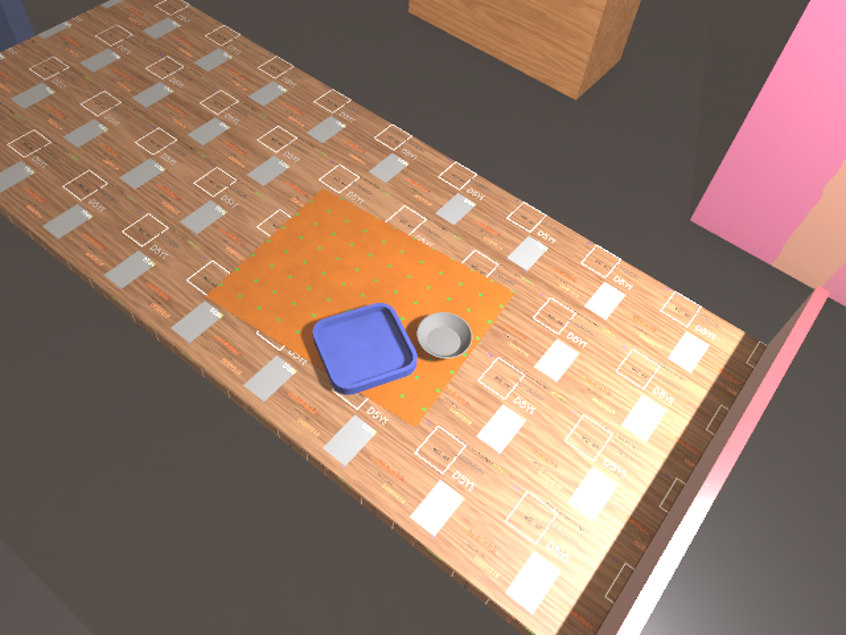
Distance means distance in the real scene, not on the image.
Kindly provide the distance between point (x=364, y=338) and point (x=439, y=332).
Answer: approximately 0.123 meters
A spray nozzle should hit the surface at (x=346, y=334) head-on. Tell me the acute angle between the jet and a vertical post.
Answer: approximately 0°
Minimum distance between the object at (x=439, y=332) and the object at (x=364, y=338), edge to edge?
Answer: approximately 0.011 meters
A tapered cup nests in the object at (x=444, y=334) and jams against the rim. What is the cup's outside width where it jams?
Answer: approximately 0.085 meters
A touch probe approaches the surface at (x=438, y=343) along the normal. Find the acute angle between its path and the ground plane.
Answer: approximately 89°
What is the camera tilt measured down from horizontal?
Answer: approximately 54°
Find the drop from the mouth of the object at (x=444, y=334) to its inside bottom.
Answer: approximately 0.018 meters
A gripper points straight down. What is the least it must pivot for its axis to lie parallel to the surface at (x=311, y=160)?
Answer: approximately 90°
